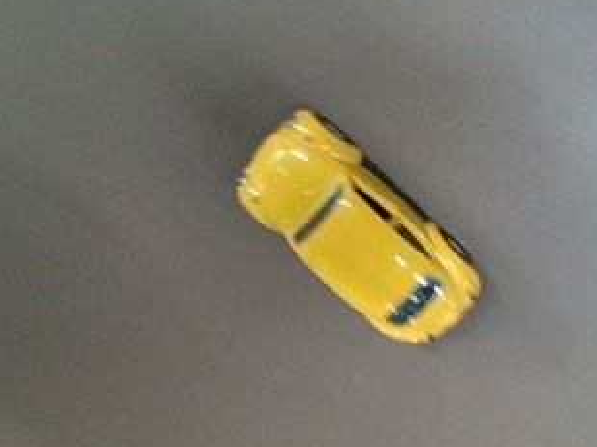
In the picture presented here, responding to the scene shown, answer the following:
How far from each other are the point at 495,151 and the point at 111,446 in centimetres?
22.0

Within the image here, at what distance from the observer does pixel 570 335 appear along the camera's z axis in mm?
294

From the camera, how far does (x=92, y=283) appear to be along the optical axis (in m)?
0.344

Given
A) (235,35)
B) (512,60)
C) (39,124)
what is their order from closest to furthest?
1. (512,60)
2. (235,35)
3. (39,124)

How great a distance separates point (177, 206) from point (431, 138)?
111 mm

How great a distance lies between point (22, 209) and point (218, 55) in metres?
0.111

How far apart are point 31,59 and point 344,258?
155 millimetres

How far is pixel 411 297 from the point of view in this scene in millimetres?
286

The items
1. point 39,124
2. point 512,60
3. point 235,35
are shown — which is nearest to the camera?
point 512,60

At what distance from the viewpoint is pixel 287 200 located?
292 millimetres

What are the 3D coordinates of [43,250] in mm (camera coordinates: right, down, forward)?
(-110, 13, 346)

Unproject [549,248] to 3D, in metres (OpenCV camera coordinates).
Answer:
(0.100, 0.010, 0.291)

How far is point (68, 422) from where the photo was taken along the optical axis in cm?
35.9

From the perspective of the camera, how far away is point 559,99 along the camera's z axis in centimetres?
28.1

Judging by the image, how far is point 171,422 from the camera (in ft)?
1.134

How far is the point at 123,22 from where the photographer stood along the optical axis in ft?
1.056

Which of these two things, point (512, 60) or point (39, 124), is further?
point (39, 124)

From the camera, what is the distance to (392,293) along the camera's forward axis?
0.942 ft

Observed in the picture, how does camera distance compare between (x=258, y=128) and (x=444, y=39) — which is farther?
(x=258, y=128)

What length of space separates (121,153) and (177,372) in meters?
0.098

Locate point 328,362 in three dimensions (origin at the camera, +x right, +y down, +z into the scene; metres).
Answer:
(0.013, 0.060, 0.322)

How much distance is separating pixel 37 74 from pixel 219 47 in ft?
0.259

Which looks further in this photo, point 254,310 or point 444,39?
point 254,310
